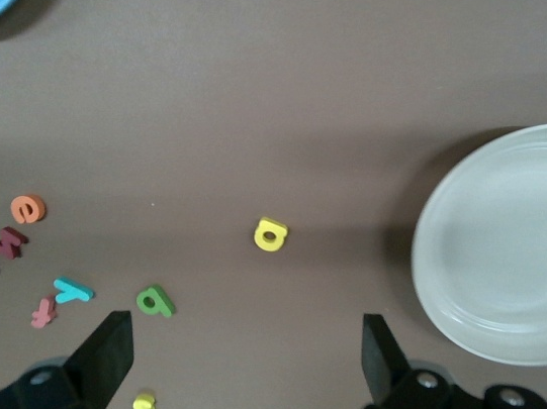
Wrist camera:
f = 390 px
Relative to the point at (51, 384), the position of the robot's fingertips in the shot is higher.
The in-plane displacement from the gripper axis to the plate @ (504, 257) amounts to 19.9 cm right and 2.1 cm down.
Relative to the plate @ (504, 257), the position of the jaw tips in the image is lower.
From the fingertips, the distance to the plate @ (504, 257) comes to 25.0 cm.
